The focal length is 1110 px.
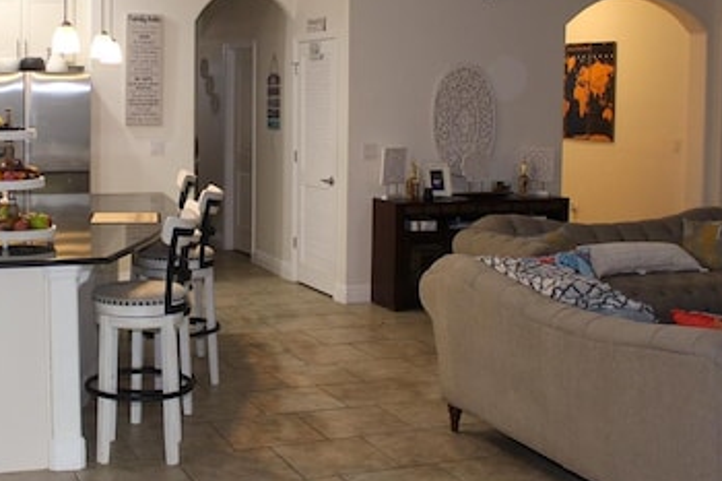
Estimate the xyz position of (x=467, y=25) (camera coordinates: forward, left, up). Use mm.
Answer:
(8576, -816, 1656)

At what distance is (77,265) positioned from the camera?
4403 mm

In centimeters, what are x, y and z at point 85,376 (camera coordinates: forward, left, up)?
(545, 137, -68)

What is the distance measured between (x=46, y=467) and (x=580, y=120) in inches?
307

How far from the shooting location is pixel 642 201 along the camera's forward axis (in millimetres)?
10376

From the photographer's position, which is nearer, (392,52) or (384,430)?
(384,430)

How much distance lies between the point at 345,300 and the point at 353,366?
186 cm

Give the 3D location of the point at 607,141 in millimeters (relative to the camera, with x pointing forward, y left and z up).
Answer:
(10773, -2329, 949)

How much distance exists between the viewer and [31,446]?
454 centimetres

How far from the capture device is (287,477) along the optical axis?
15.2ft

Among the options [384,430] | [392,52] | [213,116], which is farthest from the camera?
[213,116]

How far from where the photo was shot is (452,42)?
336 inches

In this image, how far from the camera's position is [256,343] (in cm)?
692

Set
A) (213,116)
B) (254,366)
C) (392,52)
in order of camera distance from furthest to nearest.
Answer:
1. (213,116)
2. (392,52)
3. (254,366)

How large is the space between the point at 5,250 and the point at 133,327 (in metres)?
0.62

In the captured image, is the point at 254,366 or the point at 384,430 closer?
the point at 384,430

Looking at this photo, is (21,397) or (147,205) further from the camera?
(147,205)

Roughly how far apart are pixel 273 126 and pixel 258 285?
5.05 feet

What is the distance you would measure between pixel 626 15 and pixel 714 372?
7.59m

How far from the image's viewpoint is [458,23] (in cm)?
855

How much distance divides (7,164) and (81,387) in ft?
3.48

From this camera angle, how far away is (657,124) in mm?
10224

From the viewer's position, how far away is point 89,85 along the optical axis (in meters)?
8.15
